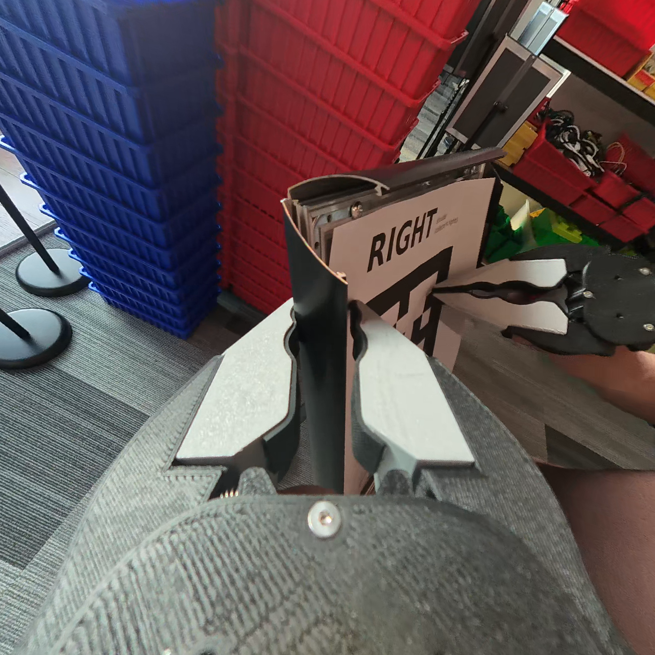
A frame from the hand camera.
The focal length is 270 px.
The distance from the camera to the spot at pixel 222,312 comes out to 1323mm.
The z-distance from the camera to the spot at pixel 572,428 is 1684mm.
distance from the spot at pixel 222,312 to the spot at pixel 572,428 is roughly 2158mm
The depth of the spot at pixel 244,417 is 73mm.
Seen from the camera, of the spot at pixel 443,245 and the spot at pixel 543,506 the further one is the spot at pixel 443,245.
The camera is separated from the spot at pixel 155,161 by 564mm.
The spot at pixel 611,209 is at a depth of 1554mm.
